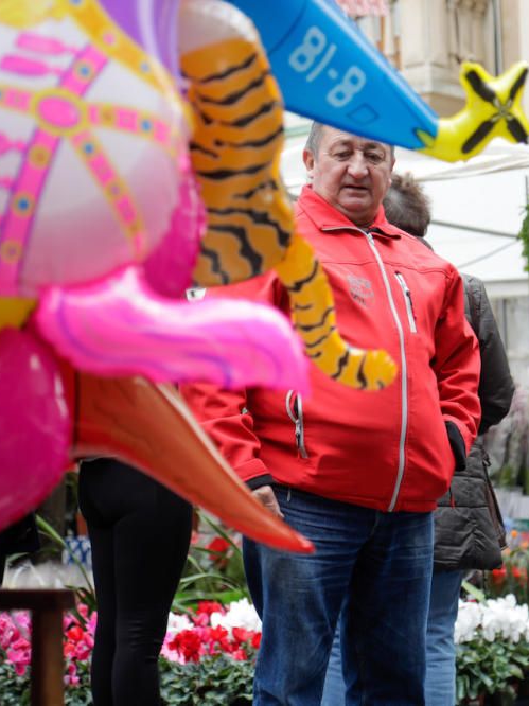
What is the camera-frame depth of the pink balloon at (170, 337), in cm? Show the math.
Opposite edges: (33, 318), (299, 342)
True size across the line of sight ~ 26.3 cm
Size in pixels = sqrt((299 - 33)**2 + (342 - 318)**2) = 267 px
Focal length ~ 1390 px
Depth = focal length * true size / size in pixels = 1390 * 26.3 / 267 = 136.9 cm
